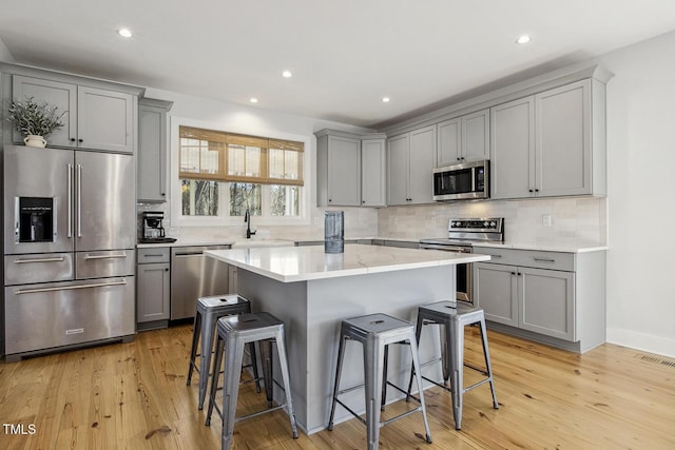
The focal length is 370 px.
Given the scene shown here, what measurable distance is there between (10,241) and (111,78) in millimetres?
1952

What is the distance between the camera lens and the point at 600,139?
11.1 feet

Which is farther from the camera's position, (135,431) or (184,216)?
(184,216)

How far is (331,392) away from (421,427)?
52 centimetres

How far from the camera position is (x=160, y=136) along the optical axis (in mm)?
4109

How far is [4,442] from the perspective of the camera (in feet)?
6.22

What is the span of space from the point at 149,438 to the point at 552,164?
381 centimetres

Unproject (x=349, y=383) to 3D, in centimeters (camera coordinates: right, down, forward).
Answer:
(7, 90, 213)

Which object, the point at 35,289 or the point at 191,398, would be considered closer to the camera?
the point at 191,398

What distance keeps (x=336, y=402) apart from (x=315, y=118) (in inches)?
170

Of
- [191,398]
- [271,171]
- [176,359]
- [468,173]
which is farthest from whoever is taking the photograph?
[271,171]

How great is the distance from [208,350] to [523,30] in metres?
3.30

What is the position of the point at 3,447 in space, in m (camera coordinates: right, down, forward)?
(-1.65, 1.10, 1.85)

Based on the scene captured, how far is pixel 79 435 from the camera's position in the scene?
6.43 ft

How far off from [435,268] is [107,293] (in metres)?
2.88

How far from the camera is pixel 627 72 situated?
333cm

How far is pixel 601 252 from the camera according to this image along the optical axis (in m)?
3.43

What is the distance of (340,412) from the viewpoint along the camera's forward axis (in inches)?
82.6

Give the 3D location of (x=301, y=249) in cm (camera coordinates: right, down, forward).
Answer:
(-29, 19, 293)

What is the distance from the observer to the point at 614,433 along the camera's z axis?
197 centimetres

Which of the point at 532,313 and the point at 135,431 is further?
the point at 532,313

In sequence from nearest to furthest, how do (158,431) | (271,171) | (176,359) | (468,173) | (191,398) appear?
(158,431) < (191,398) < (176,359) < (468,173) < (271,171)

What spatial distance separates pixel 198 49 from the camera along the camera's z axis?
3.30 m
